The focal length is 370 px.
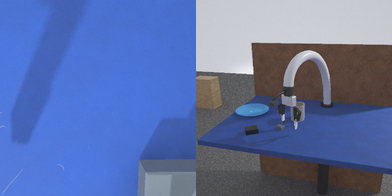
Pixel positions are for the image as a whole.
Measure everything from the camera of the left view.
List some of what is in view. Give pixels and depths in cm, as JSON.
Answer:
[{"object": "block", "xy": [181, 189], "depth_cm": 19.4}]

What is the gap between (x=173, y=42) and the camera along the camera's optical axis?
0.636 ft

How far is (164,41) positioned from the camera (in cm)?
19.3

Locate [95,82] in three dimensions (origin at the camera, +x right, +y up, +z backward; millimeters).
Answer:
(-2, 8, -195)

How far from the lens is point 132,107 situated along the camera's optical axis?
0.656ft

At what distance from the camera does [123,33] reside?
190mm

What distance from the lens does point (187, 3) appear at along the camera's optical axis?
19.0cm

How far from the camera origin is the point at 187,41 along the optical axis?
0.195 meters

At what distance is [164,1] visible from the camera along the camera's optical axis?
189 mm

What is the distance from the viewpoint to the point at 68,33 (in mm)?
187

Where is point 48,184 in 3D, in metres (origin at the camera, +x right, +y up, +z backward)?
(-0.028, -0.049, -0.206)
